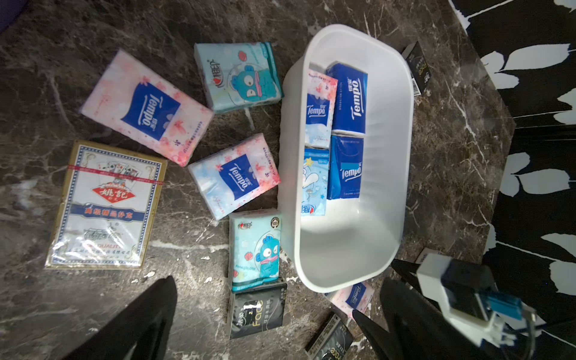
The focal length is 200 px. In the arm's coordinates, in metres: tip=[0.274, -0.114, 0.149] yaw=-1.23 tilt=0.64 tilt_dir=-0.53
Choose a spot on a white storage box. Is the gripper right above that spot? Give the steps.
White storage box: at (401, 174)
Going straight down, the gripper lands at: (218, 217)
Offset right in the picture ≈ 0.214 m
Offset up in the picture ≈ 0.039 m
Picture right, in the arm's axes = (cos(yaw), sin(yaw)) = (cos(-1.23), sin(-1.23)) = (0.334, -0.942)
Picture up, in the arm's axes = (-sin(yaw), cos(yaw)) = (0.942, 0.334)
Move = offset right * picture right + offset up * picture up = 0.214 * (0.334, -0.942) + 0.039 * (0.942, 0.334) = (0.108, -0.189) m
Target = tip + move = (0.274, -0.114) + (0.108, -0.189) = (0.382, -0.303) m
Distance to move = sqrt(0.108^2 + (-0.189)^2) = 0.218 m
Lined up (within 0.02 m)? 0.218 >= 0.02, so no
